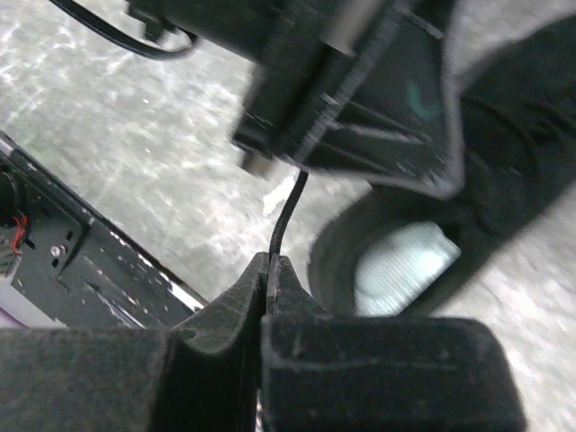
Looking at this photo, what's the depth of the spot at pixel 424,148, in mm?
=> 151mm
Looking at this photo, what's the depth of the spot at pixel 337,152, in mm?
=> 149mm
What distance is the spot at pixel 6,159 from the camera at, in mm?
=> 394mm
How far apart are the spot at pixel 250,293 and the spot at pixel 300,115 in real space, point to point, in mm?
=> 57mm
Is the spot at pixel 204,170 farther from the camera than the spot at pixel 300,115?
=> yes
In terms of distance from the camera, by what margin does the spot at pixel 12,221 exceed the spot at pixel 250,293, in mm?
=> 291mm
